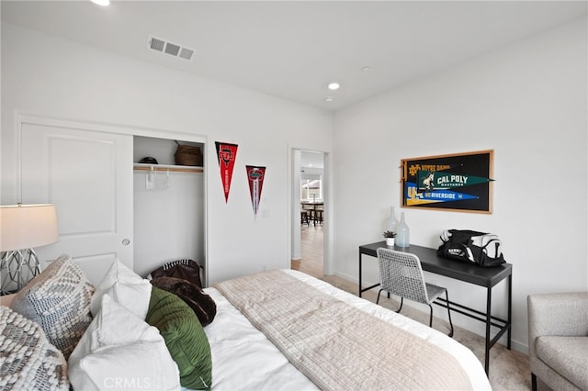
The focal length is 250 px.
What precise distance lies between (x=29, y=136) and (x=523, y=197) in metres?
4.17

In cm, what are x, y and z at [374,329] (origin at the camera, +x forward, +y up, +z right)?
(132, -71, 43)

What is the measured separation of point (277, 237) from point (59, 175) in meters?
2.37

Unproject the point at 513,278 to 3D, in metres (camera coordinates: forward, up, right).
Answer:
(2.25, -0.75, 1.97)

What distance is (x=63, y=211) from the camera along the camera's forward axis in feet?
7.06

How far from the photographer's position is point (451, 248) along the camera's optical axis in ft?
7.72

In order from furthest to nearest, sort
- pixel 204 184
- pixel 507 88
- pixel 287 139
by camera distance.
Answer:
pixel 287 139 → pixel 204 184 → pixel 507 88

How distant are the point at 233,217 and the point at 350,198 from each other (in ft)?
5.73

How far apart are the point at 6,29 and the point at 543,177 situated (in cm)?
444

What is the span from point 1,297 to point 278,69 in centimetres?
278

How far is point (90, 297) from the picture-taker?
3.73ft

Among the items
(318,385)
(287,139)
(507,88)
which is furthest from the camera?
(287,139)

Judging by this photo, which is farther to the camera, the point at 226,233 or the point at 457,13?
the point at 226,233

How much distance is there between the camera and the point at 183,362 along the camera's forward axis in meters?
0.94

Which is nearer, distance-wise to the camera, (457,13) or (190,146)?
(457,13)

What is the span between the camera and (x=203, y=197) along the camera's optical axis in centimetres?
323

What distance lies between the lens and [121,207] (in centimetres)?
242

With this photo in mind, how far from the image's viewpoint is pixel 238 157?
10.3 feet

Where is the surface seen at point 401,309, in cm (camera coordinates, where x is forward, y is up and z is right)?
(293, -134, 127)

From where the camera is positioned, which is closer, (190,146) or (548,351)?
(548,351)

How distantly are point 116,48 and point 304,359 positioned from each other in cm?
291

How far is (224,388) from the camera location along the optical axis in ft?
3.21

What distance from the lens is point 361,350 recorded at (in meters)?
1.16
